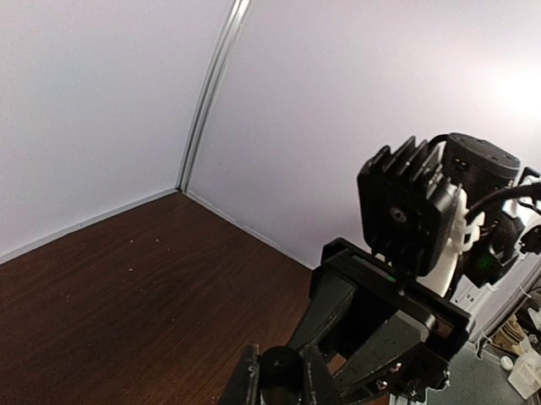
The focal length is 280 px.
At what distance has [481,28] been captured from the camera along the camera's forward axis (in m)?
0.44

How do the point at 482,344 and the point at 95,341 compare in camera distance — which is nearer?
the point at 95,341

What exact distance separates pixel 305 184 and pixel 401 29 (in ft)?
1.48

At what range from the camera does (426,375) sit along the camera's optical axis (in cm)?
12.9

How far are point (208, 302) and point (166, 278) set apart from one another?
0.307 ft

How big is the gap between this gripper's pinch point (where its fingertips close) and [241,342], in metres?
0.40

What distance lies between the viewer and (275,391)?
6.5cm

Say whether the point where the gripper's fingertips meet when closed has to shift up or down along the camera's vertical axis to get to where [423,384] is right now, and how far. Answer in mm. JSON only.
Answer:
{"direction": "down", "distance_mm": 49}

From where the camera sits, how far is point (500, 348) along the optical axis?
0.64m

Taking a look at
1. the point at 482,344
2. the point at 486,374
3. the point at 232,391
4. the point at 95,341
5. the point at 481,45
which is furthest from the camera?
the point at 482,344

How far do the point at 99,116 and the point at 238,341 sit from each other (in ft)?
1.66

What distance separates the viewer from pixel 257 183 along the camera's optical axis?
76.4 cm

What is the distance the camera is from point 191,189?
86.0 cm

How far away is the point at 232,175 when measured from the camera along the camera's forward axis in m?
0.79

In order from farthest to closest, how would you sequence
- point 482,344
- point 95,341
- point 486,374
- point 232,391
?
point 482,344 → point 486,374 → point 95,341 → point 232,391

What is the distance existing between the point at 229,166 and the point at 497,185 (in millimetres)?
707

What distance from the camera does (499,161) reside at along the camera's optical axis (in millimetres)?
142

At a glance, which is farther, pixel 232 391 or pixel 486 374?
pixel 486 374

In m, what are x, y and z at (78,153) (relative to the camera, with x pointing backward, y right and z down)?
(-0.464, -0.398, -0.116)

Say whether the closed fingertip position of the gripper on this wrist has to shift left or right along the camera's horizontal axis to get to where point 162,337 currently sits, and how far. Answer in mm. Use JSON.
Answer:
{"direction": "left", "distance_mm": 182}

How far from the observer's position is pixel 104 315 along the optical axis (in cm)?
37.7

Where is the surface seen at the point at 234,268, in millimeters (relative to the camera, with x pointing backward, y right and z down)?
(-609, -95, 126)

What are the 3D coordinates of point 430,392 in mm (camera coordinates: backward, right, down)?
(-449, 316, 376)

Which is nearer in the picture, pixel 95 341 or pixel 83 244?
pixel 95 341

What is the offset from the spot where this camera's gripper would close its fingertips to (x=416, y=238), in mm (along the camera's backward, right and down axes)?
(-5, 51, -43)

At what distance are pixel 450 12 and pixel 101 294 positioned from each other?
3.000ft

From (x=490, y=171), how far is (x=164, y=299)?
1.625 feet
